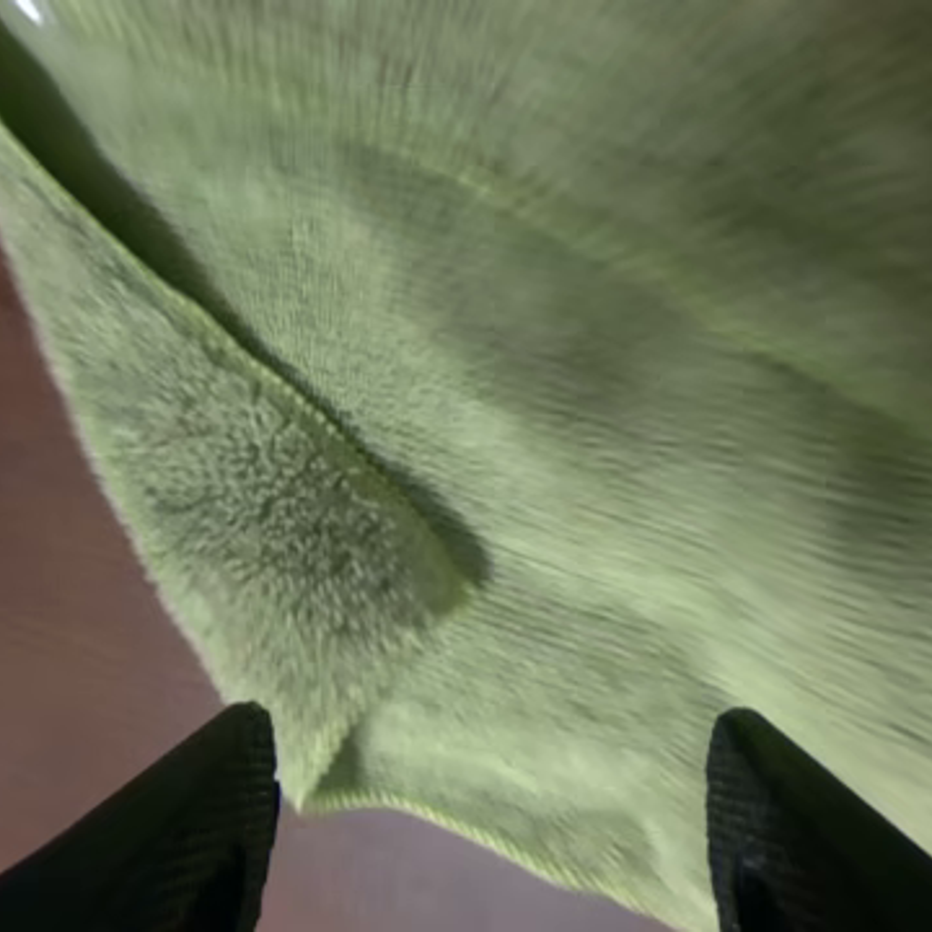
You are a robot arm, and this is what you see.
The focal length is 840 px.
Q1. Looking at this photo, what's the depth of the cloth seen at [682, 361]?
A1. 12.1 centimeters.

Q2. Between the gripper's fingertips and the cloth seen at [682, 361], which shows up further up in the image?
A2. The cloth seen at [682, 361].

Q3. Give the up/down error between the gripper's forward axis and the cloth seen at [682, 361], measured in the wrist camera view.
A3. 3.4 centimeters up.

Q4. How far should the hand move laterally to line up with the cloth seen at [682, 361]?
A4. 2.8 centimeters right.

